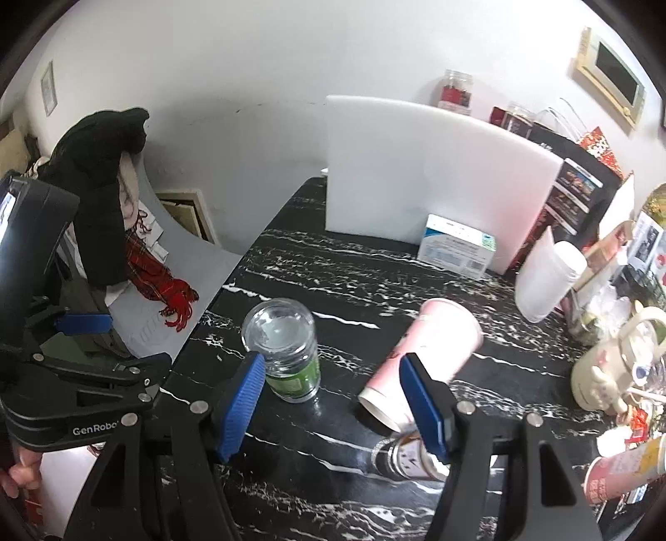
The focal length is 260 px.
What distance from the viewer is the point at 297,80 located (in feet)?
1.523

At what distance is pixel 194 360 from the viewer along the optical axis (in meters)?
0.310

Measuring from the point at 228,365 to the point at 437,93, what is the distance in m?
0.643

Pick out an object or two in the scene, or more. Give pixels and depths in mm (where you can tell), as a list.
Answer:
- blue-white box (456, 246): 377 mm
- clear glass cup (287, 354)
- small brown cup (410, 458): 174 mm
- cream teapot (612, 366)
- pink paper cup (438, 340): 246 mm
- white board (416, 167): 347 mm

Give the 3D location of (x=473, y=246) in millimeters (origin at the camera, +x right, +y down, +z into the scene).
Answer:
(228, -64, 362)

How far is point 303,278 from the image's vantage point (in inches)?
15.98

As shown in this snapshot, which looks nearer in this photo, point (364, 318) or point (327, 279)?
point (364, 318)

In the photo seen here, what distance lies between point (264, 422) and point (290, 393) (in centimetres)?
6.4

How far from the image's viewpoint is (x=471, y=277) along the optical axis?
40.4 cm

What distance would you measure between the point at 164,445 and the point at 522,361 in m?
0.427

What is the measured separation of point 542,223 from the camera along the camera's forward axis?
355 mm

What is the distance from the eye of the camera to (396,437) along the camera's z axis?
0.823 feet

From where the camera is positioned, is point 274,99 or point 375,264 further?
point 274,99

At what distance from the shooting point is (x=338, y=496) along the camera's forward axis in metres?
0.207

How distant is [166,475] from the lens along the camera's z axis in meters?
0.200

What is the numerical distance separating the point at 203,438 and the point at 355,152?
405mm

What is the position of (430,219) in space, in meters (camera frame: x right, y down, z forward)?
(0.163, -0.112, 0.390)

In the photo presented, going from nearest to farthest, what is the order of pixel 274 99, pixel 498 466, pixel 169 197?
pixel 498 466 → pixel 274 99 → pixel 169 197
